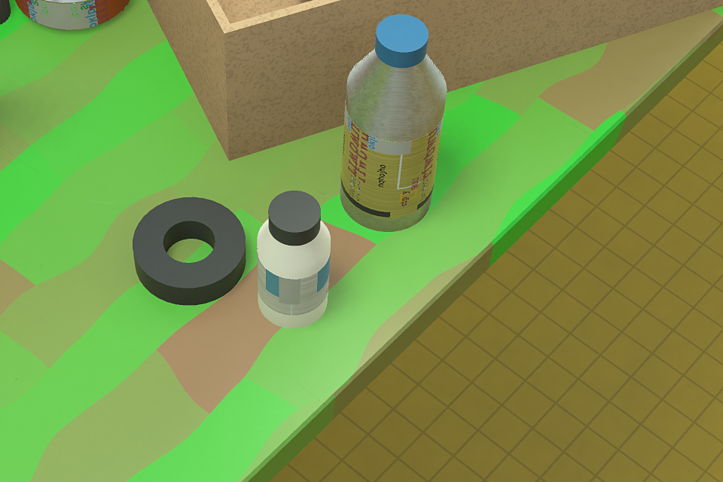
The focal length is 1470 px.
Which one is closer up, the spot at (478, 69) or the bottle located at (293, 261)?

The bottle located at (293, 261).

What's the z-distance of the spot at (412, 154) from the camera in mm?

~881 millimeters.

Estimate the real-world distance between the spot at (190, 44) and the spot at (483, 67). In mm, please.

~201 millimeters.

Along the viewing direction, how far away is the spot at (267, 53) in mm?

~903 millimeters.

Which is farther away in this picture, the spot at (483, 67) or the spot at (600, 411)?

The spot at (600, 411).

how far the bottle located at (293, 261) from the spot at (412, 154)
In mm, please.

~102 millimeters.

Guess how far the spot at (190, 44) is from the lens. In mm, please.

~967 millimeters.

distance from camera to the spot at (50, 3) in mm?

~1006 millimeters.

